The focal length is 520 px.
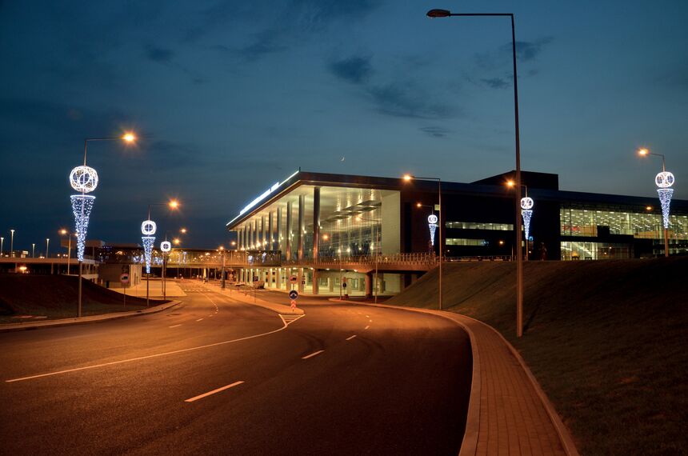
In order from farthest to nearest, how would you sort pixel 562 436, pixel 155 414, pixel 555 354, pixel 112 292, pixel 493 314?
pixel 112 292 > pixel 493 314 > pixel 555 354 > pixel 155 414 > pixel 562 436

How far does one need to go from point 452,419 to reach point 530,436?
1.64 metres

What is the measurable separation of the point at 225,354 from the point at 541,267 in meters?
26.7

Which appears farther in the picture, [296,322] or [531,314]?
[296,322]

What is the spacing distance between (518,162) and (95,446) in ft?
57.6

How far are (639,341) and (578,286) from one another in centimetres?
1376

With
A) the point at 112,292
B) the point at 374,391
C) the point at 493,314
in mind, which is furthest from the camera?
the point at 112,292

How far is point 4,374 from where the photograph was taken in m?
12.4

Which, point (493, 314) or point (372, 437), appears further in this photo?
point (493, 314)

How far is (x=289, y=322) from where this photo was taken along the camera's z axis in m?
31.4

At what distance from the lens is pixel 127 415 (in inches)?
347

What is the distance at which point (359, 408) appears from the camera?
966cm

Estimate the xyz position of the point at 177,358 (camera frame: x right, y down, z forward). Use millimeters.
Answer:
(-4975, 3878, 15641)

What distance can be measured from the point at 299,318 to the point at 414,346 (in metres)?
16.7

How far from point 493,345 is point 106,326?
62.2 ft

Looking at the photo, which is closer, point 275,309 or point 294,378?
point 294,378

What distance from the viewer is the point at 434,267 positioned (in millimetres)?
57906

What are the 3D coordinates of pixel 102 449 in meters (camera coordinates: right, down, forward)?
(-3.24, 2.96, 7.02)

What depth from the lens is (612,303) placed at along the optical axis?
62.1ft

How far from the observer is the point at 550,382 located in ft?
36.9

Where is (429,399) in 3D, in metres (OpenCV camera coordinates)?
(1.71, 3.45, 10.54)

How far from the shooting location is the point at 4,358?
14898 millimetres

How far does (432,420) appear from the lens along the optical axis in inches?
350
